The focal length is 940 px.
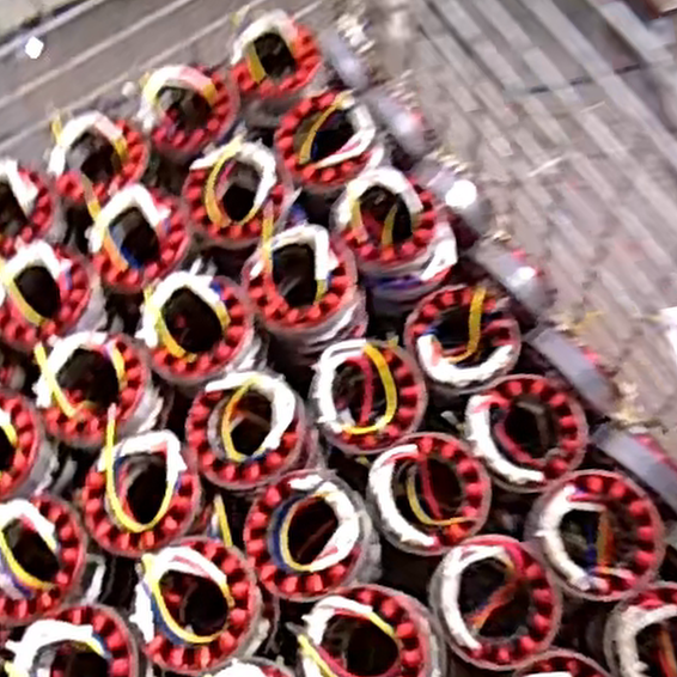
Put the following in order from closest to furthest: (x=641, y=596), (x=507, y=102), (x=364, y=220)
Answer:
(x=507, y=102) → (x=641, y=596) → (x=364, y=220)

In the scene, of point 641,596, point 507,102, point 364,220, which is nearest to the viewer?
point 507,102

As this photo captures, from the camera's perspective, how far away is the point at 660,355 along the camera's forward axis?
649 millimetres

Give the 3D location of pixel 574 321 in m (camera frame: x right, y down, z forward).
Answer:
(0.189, -0.015, 0.758)

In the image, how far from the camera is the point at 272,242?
74.1 centimetres

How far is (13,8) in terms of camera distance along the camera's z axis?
26.27 inches

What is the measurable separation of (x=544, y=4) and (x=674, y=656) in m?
0.471

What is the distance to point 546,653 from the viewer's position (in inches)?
26.87

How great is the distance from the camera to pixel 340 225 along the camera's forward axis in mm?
757

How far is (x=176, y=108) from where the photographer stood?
2.711 feet

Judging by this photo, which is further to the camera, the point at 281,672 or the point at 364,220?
the point at 364,220

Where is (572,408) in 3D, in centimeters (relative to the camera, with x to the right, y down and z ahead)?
(18.0, 5.2, 73.7)

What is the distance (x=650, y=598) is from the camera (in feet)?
2.250

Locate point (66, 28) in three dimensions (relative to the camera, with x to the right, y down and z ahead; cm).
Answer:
(-21.7, -24.7, 72.3)

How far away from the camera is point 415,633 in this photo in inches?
25.62

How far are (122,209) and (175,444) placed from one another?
20.1cm

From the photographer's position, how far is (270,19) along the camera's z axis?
0.800m

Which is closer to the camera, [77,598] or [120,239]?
[77,598]

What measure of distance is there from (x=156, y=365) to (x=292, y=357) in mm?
115

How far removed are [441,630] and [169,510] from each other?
21.0 cm

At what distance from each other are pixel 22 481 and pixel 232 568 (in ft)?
0.565

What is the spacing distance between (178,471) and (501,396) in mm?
250

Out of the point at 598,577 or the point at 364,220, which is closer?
the point at 598,577
